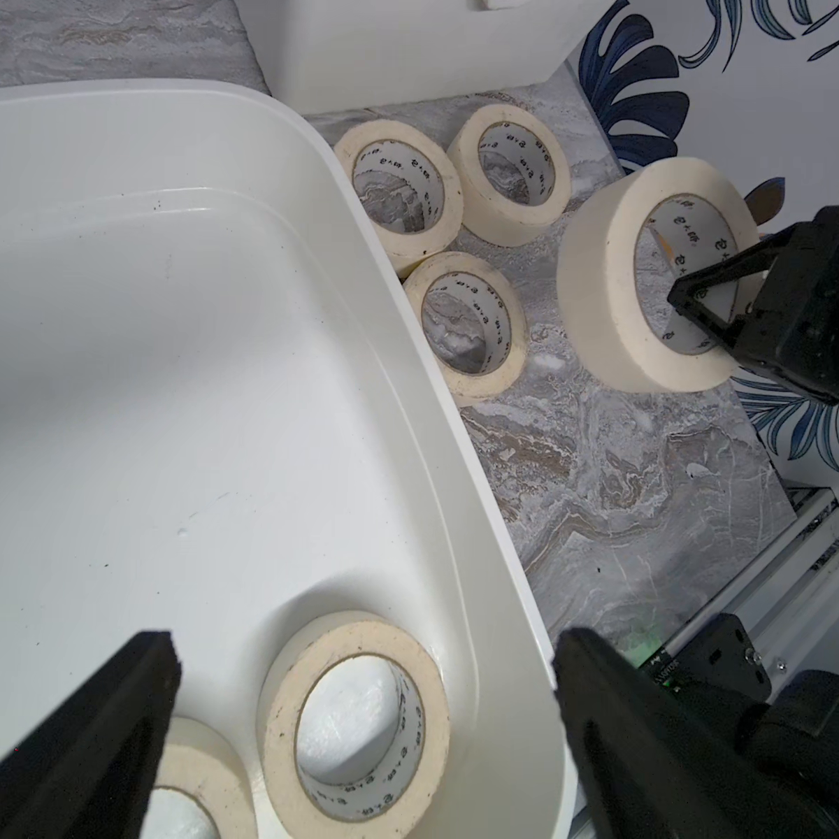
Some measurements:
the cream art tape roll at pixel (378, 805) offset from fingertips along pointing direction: 0.079 meters
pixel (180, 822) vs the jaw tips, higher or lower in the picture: lower
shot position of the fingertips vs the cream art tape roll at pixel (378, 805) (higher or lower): higher
